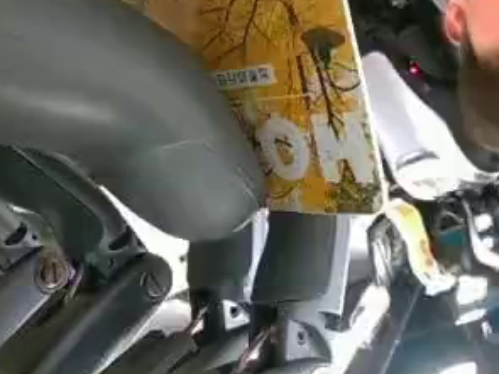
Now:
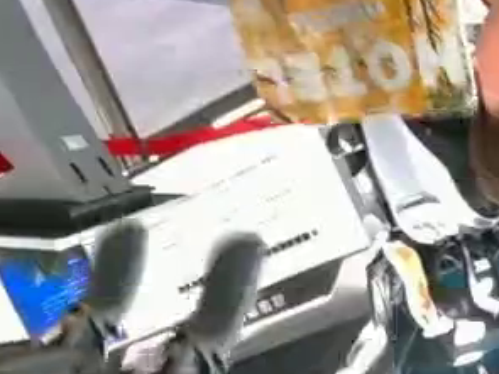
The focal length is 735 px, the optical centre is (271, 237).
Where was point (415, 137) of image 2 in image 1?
[413, 94]
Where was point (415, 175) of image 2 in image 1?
[413, 131]
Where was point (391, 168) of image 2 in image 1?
[389, 125]
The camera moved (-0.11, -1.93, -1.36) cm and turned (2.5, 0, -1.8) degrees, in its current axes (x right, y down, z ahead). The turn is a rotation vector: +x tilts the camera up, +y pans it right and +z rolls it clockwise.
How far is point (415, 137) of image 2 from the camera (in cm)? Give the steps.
Match in image 1: (413, 94)
Lens distortion: small
With the camera's turn undone = (413, 94) rotated by (-2.5, 0, 1.8) degrees = (416, 132)
Shift in y = 132 - 137 = -5 px, too small to triangulate
Depth: about 194.9 cm
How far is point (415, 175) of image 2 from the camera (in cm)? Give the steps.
Match in image 1: (413, 131)
Lens distortion: small
With the camera's turn undone = (413, 131) rotated by (-2.5, 0, 1.8) degrees = (415, 168)
Shift in y = 168 - 175 = -7 px, too small to triangulate
Depth: about 197.6 cm
